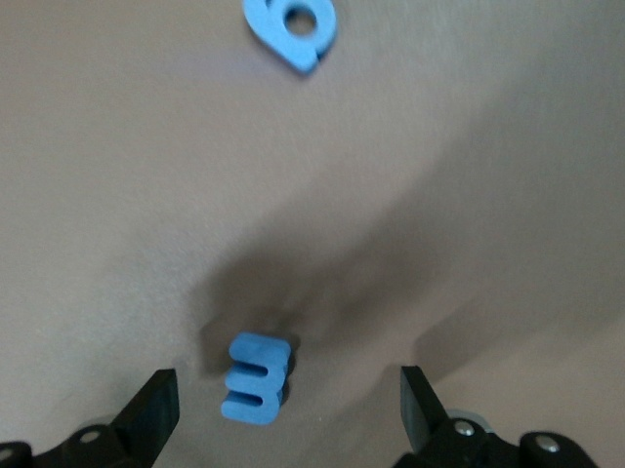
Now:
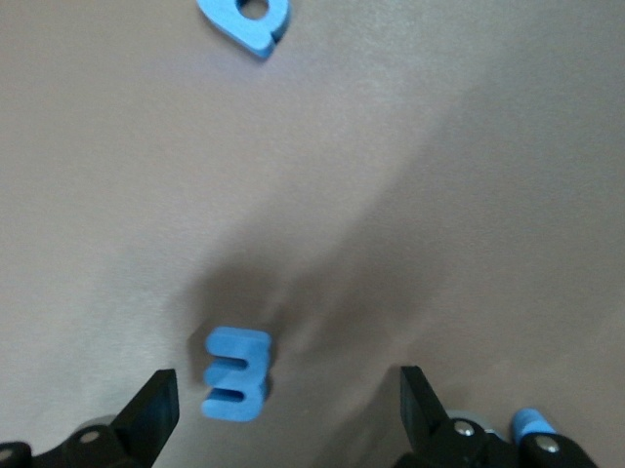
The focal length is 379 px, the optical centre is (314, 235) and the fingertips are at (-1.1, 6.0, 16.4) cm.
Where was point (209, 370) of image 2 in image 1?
[229, 373]
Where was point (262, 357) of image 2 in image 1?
[282, 365]
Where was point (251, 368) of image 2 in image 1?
[271, 375]
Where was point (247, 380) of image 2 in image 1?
[266, 386]
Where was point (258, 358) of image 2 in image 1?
[278, 366]
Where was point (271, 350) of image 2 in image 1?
[291, 359]
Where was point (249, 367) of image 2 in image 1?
[269, 374]
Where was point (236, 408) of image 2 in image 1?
[254, 411]
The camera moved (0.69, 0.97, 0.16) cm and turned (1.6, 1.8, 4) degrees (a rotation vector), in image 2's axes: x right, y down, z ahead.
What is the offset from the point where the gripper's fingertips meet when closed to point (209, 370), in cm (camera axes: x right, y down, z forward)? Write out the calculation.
Same point in image 1: (229, 373)
Lens distortion: small
Without the rotation = (229, 373) rotated by (-1.6, -1.8, -4) degrees = (226, 392)
Parallax in y = 392 - 370 = 22 px
Pixels from centre = 392 - 235 = 157 px
Depth = (focal length * move down - pixels from centre * move ahead) / parallax = (379 * 0.97 - 157 * 0.16) / 22 = (367.63 - 25.12) / 22 = 342.51 / 22 = 15.6 cm
Right of the camera = (x - centre x) * depth / focal length = (209 - 314) * 15.6 / 379 = -4.3 cm
Down from the camera = (y - centre y) * depth / focal length = (370 - 235) * 15.6 / 379 = 5.6 cm
From the fingertips = (right, down, depth) - fingertips = (-4.3, 5.6, 15.6) - (-1.1, 6.0, 16.4) = (-3.2, -0.4, -0.8) cm
Would the fingertips close on that exact spot? maybe
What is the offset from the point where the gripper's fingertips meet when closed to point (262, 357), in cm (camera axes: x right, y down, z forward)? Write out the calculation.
Same point in image 1: (282, 365)
Lens distortion: small
Without the rotation = (282, 365) rotated by (-1.6, -1.8, -4) degrees = (279, 380)
Parallax in y = 380 - 357 = 23 px
Pixels from centre = 380 - 235 = 145 px
Depth = (focal length * move down - pixels from centre * move ahead) / parallax = (379 * 0.97 - 145 * 0.16) / 23 = (367.63 - 23.2) / 23 = 344.43 / 23 = 15.0 cm
Right of the camera = (x - centre x) * depth / focal length = (262 - 314) * 15.0 / 379 = -2.1 cm
Down from the camera = (y - centre y) * depth / focal length = (357 - 235) * 15.0 / 379 = 4.8 cm
From the fingertips = (right, down, depth) - fingertips = (-2.1, 4.8, 15.0) - (-1.1, 6.0, 16.4) = (-1.0, -1.2, -1.4) cm
Would the fingertips close on that exact spot? maybe
